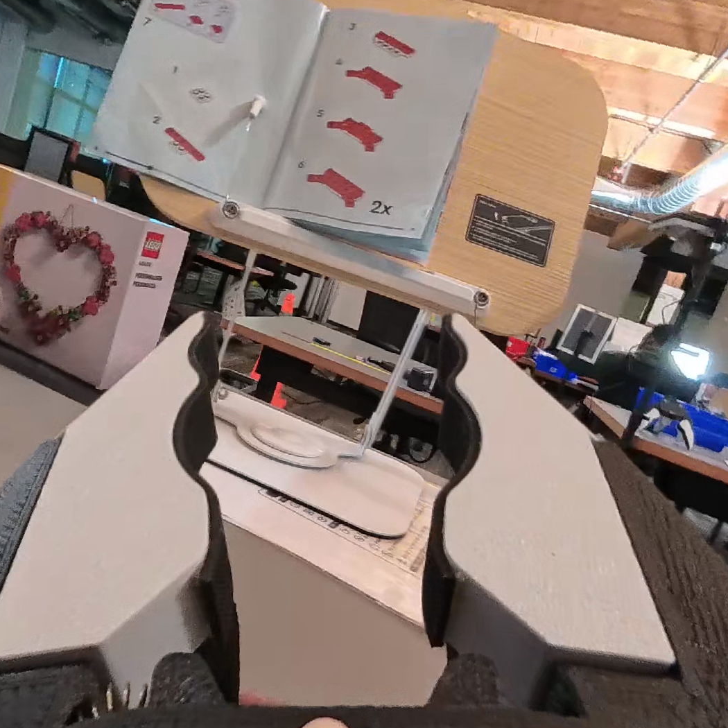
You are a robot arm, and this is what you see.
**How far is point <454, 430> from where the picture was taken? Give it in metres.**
0.107 metres.

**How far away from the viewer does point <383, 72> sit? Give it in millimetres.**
395 millimetres.

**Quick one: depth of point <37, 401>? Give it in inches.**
14.7 inches.

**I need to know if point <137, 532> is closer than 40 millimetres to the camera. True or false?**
False.

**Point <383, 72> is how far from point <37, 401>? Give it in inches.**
13.1 inches.

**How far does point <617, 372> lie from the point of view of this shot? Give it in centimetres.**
335.8 centimetres.

